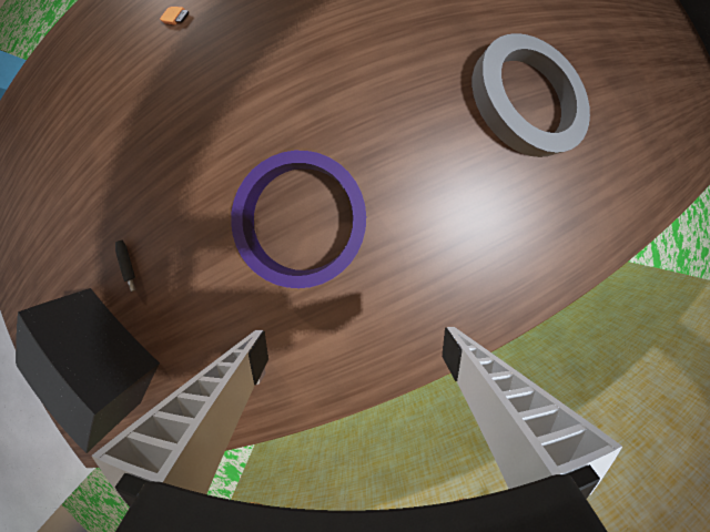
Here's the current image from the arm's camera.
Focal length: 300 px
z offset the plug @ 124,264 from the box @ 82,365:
5.1 cm
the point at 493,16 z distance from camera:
18.5 cm
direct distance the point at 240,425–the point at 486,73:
36.9 cm
